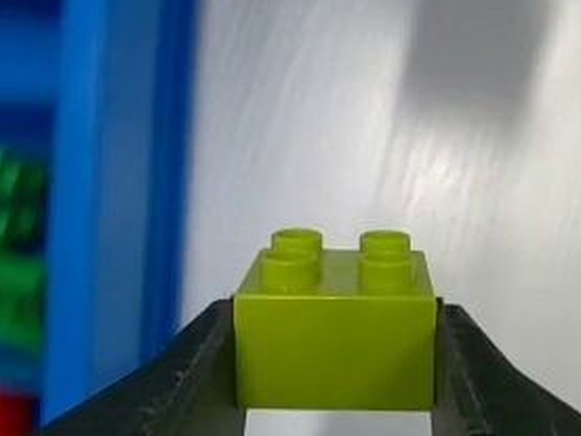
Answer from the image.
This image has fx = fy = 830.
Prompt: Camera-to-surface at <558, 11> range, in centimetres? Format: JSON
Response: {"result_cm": 27.0}

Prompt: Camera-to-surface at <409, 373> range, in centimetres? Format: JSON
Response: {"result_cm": 12.9}

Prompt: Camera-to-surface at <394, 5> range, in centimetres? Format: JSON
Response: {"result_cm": 28.2}

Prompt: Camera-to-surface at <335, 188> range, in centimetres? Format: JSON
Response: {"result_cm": 28.4}

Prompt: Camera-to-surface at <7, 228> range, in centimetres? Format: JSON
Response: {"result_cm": 27.9}

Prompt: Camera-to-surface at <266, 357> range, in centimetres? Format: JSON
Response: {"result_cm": 13.1}

